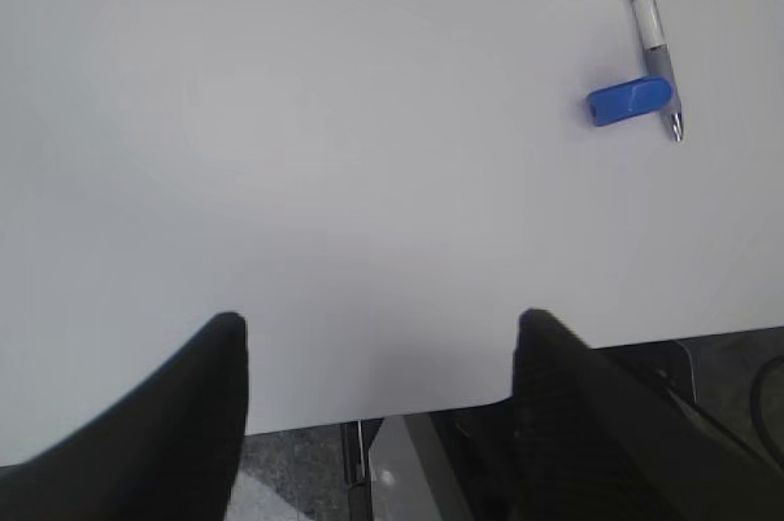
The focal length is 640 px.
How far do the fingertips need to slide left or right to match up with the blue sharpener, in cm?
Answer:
13.9 cm right.
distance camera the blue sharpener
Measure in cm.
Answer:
33.7 cm.
